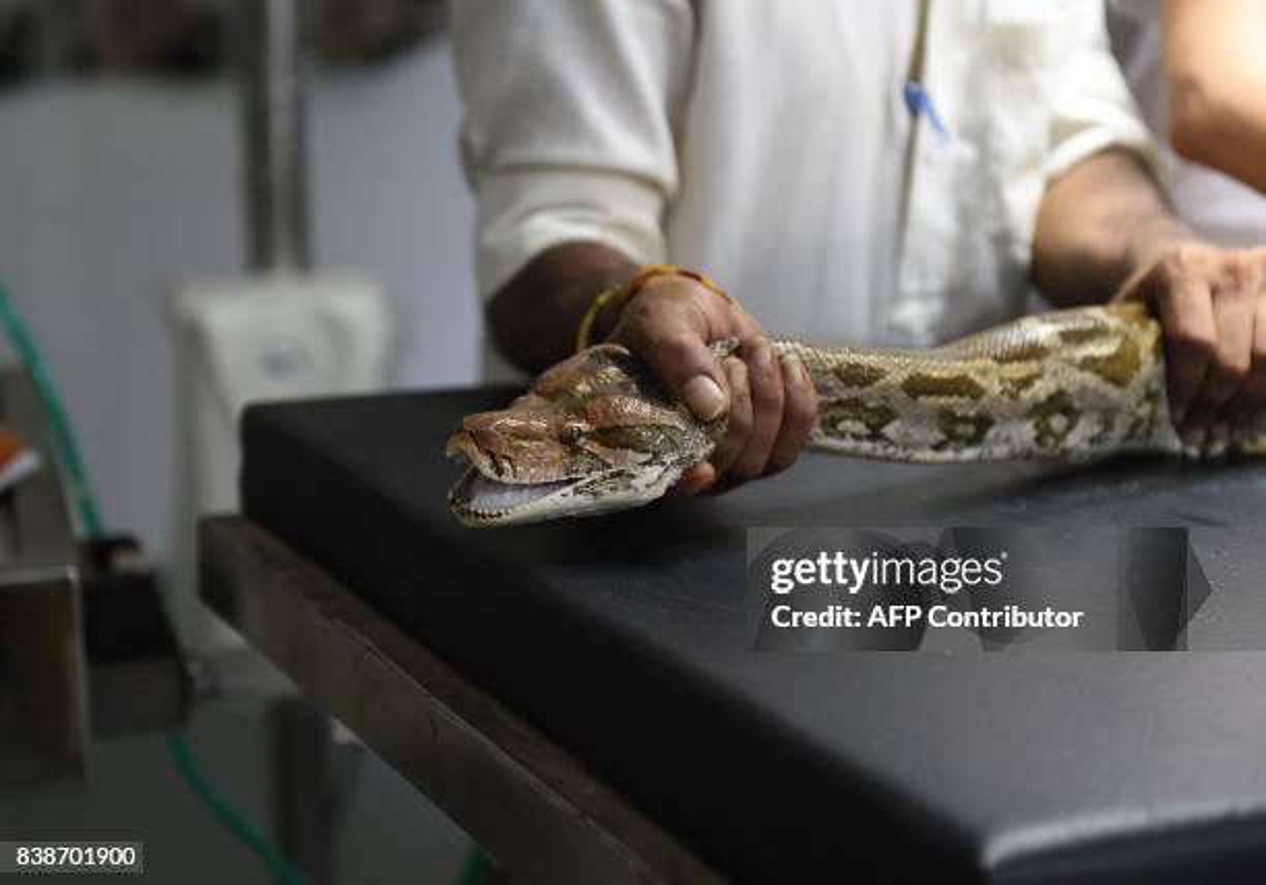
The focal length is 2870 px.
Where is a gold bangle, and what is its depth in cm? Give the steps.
Location: (634, 290)
Edges: (576, 329), (704, 273)
Size in pixels = sqrt((704 - 576)^2 + (329 - 273)^2) = 140 px
Real size: about 6.3 cm
Depth = focal length * real size / size in pixels = 2870 * 6.3 / 140 = 129.2 cm
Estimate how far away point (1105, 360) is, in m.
1.393
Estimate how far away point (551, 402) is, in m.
1.172
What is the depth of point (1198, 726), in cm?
98.2
